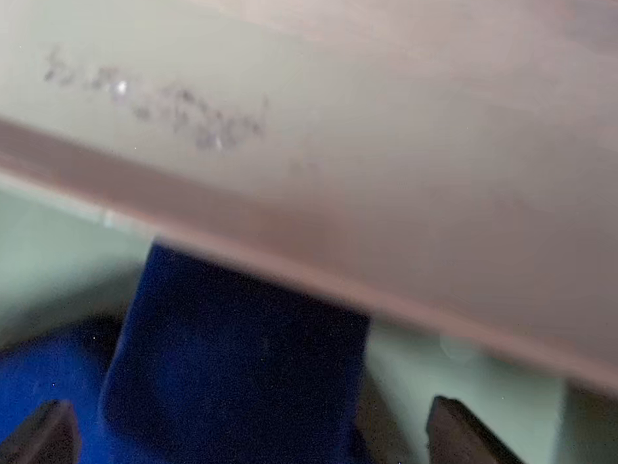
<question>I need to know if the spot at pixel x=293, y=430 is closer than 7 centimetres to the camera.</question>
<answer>No</answer>
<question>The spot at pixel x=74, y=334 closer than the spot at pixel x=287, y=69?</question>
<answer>No</answer>
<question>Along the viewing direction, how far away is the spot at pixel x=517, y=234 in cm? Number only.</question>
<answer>7.8</answer>
